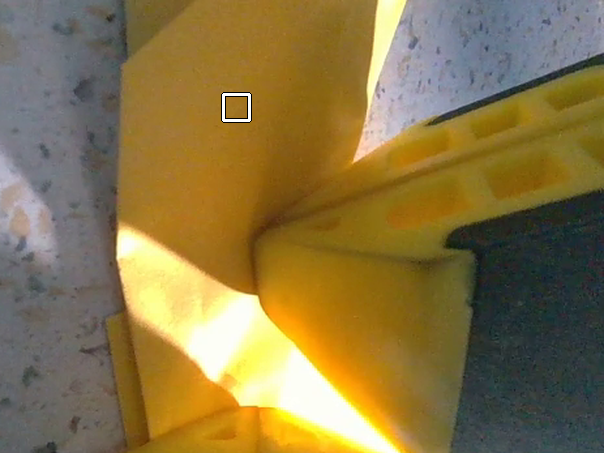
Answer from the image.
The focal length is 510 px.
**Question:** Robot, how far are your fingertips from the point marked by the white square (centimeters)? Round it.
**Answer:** 6cm, roughly.

